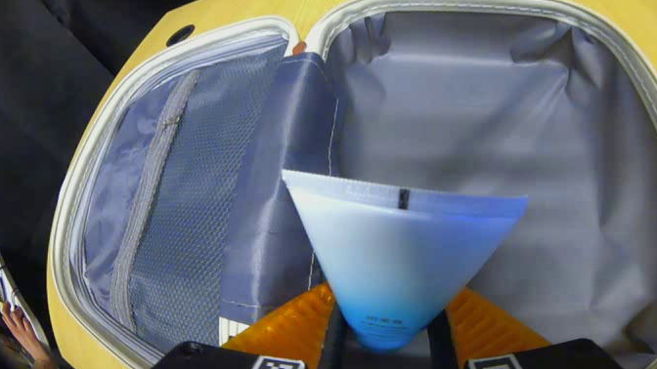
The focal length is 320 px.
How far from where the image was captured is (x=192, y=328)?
0.140m

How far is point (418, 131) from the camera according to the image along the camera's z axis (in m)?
0.184

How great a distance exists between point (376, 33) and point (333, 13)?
37 mm

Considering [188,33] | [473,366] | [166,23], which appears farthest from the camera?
[166,23]

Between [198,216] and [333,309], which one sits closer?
[333,309]

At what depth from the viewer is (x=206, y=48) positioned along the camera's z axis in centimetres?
21.5

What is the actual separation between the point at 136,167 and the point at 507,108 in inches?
10.60

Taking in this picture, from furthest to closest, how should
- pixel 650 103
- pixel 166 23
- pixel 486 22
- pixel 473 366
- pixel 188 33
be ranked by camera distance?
pixel 166 23, pixel 188 33, pixel 486 22, pixel 650 103, pixel 473 366

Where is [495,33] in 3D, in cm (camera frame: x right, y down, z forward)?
(11.1, -11.7, 16.6)

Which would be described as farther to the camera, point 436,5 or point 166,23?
point 166,23

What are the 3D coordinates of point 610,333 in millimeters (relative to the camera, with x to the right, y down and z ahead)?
(143, 103, 97)

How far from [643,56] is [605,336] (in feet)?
0.591

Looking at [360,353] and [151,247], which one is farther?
[151,247]

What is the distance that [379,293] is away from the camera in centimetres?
8.8

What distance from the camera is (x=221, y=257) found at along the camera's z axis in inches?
5.89

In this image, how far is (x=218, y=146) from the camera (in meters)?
0.183

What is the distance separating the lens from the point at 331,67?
0.174 metres

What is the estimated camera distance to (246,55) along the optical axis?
8.33 inches

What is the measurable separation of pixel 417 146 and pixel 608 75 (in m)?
0.136

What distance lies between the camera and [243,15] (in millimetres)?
348

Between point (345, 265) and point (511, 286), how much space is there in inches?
4.27

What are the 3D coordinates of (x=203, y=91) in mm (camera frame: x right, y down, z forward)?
(-97, -75, 211)

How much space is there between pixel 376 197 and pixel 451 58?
0.606 feet
